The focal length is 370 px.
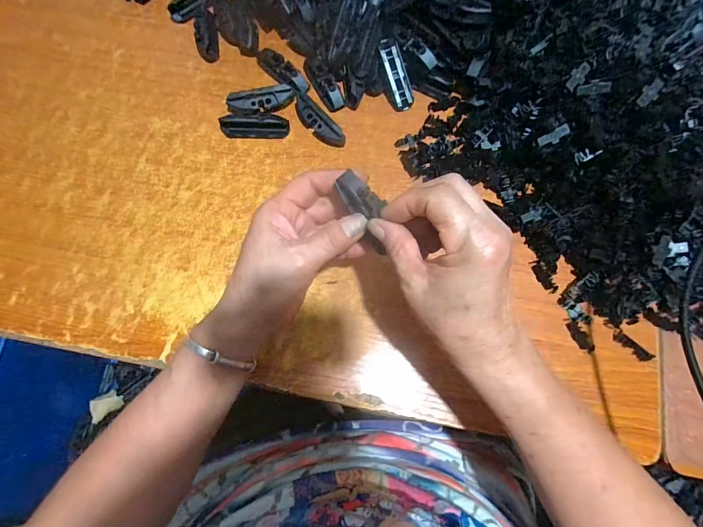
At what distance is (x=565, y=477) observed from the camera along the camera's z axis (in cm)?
23.1

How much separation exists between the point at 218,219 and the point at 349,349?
0.619ft

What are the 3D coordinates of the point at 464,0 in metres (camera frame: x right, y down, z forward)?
(0.114, -0.267, 0.370)

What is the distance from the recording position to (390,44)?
0.397 m

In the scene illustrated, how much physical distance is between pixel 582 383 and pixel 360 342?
0.686ft

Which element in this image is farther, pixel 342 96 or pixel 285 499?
pixel 342 96

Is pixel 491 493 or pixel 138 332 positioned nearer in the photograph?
pixel 138 332

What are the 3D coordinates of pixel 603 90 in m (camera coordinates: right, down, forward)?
(0.220, -0.151, 0.319)

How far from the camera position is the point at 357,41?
0.389 m

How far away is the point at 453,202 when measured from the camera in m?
0.220

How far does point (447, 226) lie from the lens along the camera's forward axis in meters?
0.216

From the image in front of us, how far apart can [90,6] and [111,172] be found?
0.242 meters

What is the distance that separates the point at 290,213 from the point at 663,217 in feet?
1.057

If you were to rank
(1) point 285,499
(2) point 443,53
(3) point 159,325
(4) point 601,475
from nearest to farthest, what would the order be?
1. (4) point 601,475
2. (1) point 285,499
3. (3) point 159,325
4. (2) point 443,53

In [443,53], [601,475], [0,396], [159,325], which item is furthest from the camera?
[0,396]

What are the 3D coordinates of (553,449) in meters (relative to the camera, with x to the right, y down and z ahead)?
(0.127, 0.117, 0.229)

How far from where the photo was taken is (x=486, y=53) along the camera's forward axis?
0.383 m

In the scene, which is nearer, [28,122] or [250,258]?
[250,258]

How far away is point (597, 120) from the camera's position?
320 millimetres

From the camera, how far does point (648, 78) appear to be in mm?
306

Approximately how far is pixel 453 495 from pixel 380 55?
0.443 metres

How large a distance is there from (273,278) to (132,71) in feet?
1.178

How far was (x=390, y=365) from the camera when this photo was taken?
34.1 cm
